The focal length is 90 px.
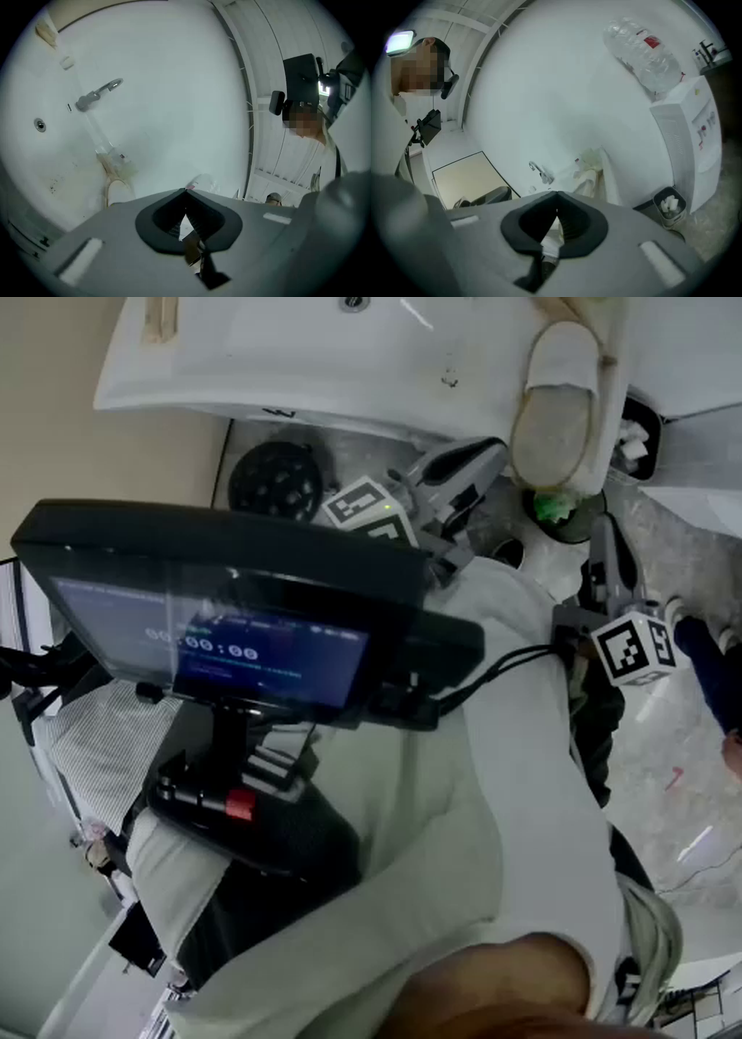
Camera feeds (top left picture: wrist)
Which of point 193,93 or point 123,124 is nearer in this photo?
point 123,124

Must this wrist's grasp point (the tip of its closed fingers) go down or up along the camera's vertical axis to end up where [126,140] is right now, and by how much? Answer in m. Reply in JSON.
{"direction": "up", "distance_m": 0.098}

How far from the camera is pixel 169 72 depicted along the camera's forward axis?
500mm

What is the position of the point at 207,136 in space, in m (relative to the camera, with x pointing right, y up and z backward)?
(0.224, 0.118, -0.863)

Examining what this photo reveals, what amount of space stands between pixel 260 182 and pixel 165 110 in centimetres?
309.6

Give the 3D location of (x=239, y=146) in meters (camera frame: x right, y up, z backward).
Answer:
(0.931, 0.031, -1.385)

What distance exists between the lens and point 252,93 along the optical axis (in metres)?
1.127

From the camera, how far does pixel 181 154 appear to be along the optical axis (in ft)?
2.354

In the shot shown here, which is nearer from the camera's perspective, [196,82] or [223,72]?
[196,82]

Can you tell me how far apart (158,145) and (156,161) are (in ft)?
0.390

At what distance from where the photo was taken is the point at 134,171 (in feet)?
1.498

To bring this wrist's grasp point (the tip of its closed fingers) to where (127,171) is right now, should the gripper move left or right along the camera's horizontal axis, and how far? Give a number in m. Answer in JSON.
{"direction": "left", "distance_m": 0.336}

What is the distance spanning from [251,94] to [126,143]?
1.877 metres

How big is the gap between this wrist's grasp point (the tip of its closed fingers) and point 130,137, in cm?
50.5

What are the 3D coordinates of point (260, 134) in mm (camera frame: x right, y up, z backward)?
(1598, 296, -1503)

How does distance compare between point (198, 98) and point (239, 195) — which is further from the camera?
point (239, 195)

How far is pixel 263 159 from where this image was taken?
1.750 meters

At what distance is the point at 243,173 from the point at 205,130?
182.8 centimetres

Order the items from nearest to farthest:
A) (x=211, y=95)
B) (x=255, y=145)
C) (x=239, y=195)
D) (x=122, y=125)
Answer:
(x=122, y=125) < (x=211, y=95) < (x=255, y=145) < (x=239, y=195)

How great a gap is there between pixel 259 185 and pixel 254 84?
2764mm

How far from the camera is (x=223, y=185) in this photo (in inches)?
52.77

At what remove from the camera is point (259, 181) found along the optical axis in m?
2.066

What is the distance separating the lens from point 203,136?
32.56 inches

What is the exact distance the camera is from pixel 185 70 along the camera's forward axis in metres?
0.562

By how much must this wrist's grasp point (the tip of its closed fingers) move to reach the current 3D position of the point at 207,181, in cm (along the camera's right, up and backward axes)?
(20.5, -27.9, -70.7)

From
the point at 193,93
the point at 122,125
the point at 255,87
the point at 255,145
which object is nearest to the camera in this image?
the point at 122,125

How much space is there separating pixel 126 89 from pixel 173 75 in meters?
0.336
